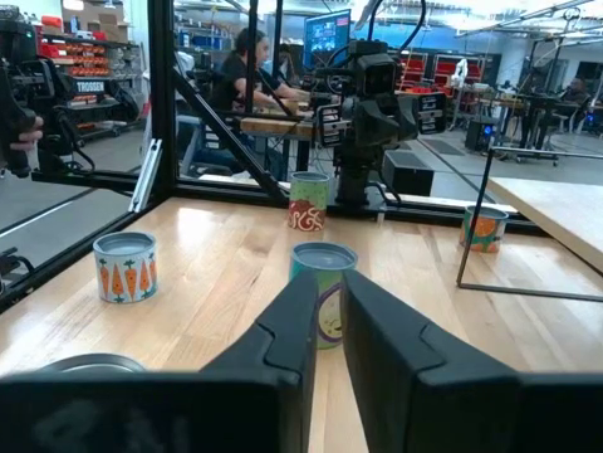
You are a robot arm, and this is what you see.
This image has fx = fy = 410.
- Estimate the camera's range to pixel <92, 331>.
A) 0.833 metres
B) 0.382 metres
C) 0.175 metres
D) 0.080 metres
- B)
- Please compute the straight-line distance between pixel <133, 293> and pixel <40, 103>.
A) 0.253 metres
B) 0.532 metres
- B)
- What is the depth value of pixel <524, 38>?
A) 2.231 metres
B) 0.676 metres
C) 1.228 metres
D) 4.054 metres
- D)
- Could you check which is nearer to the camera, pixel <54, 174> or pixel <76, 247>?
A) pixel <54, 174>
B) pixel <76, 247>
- B)
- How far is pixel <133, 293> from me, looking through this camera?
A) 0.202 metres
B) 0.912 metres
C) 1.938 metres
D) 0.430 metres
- D)
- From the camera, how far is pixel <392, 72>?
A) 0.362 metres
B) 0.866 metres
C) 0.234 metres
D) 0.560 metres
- D)
